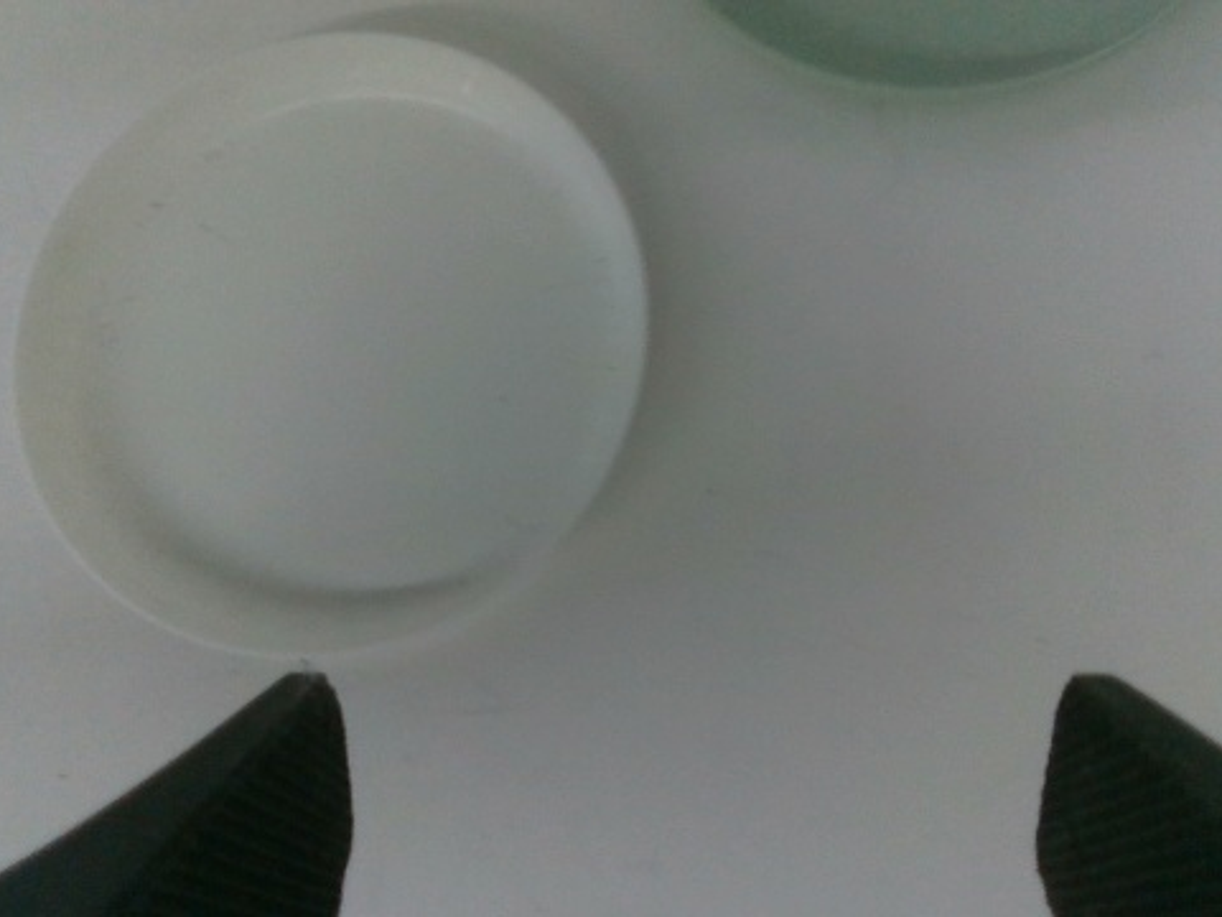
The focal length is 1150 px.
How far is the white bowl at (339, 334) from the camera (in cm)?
34.2
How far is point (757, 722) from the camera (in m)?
0.306
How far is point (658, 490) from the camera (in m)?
0.325
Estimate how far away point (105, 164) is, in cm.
36.6
